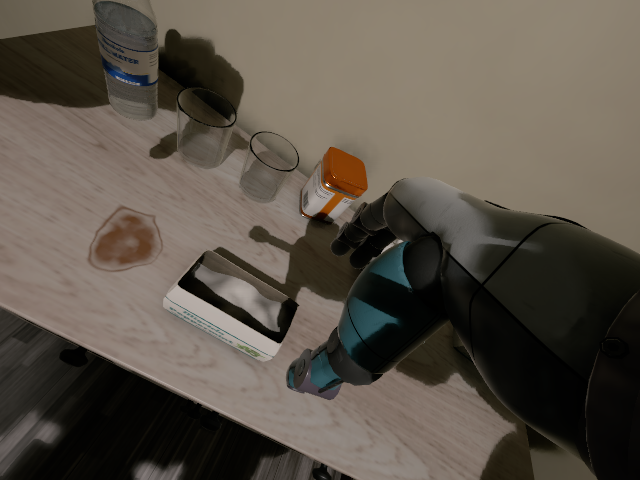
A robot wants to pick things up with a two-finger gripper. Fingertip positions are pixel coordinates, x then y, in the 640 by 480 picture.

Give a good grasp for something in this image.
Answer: [[237, 162], [288, 188]]

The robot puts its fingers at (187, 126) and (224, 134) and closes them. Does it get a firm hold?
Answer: No

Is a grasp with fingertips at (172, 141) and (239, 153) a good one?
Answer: No

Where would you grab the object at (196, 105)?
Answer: [[171, 112], [235, 133]]

